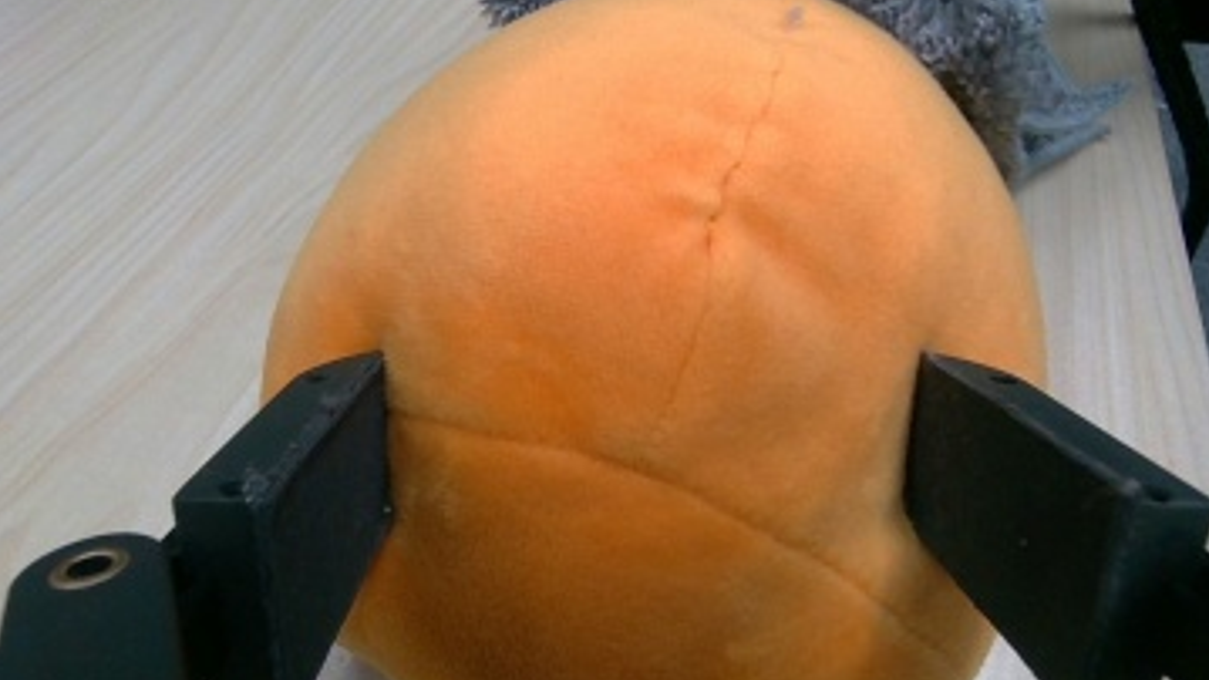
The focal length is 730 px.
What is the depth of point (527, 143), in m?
0.082
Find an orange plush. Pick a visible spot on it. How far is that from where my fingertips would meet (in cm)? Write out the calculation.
Where the fingertips would meet: pixel (645, 398), depth ≈ 11.4 cm
Orange plush: pixel (658, 237), depth ≈ 7.7 cm
Forward = object depth - fingertip depth = 7.7 - 11.4 = -3.7 cm
Right of the fingertips ≈ -0.2 cm
Down from the fingertips ≈ -1.9 cm
Total distance = sqrt(forward^2 + right^2 + down^2) = sqrt((-3.7)^2 + (-0.2)^2 + (-1.9)^2) = 4.2 cm
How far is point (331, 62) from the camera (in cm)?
29.1
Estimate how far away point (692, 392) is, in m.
0.077
